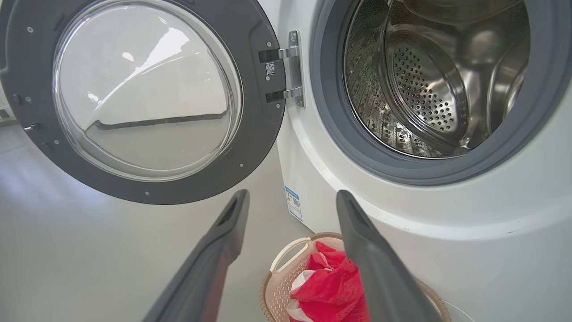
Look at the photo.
In this image, the depth of the spot at pixel 296,292 is roughly 0.369 metres.
In this image, the depth of the spot at pixel 447,275 is roughly 0.316 metres.
In this image, the depth of the spot at pixel 349,120 is roughly 0.436 metres.
In this image, the depth of the spot at pixel 313,154 is roughly 0.478 metres.
In this image, the depth of the spot at pixel 301,272 is roughly 0.441 metres.
